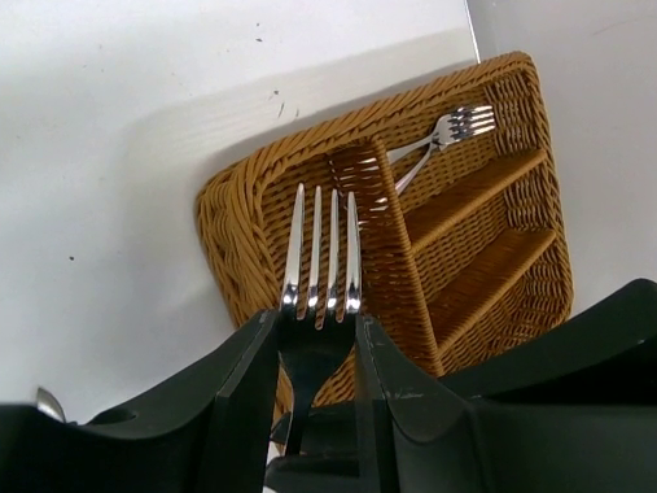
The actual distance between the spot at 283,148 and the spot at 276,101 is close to 3.7 inches.
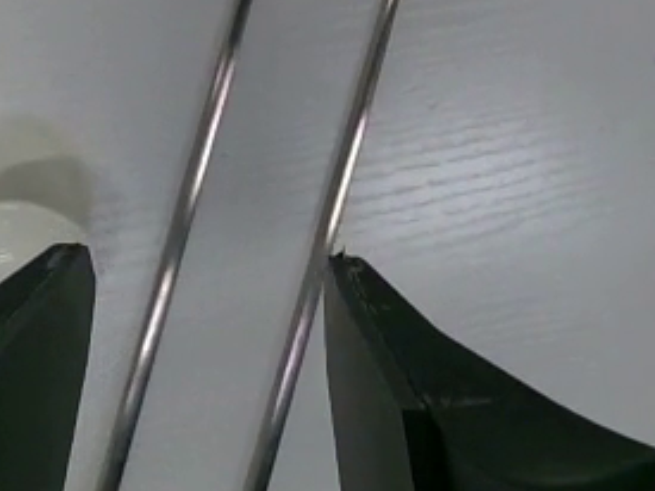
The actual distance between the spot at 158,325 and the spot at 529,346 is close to 4.9 inches.
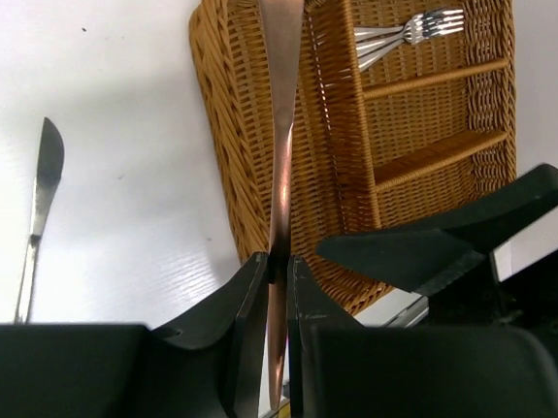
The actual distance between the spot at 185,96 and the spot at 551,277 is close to 10.4 inches.
